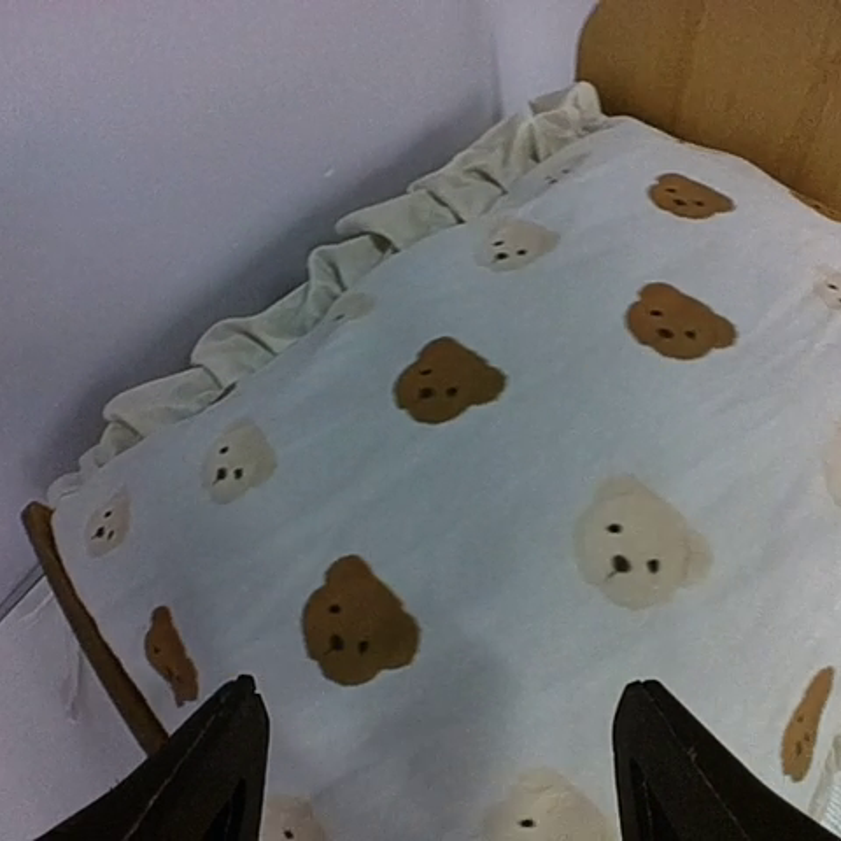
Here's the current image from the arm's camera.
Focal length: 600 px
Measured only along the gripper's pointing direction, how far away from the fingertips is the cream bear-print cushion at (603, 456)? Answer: 9 cm
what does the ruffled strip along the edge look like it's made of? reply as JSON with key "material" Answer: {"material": "fabric"}
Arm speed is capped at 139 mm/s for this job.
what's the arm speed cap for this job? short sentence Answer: The arm speed is capped at 139 mm/s.
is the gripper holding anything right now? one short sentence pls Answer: No, the gripper's jaws are open and nothing is held between them.
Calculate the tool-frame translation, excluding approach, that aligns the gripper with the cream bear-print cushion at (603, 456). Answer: Right 5 cm; up 0 cm
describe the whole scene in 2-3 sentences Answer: A white fabric item printed with brown and cream bear faces fills most of the view, with a ruffled edge along its upper left side. Behind it are a plain pale wall and a brown panel in the top right corner. Two black gripper fingers show at the bottom of the frame.
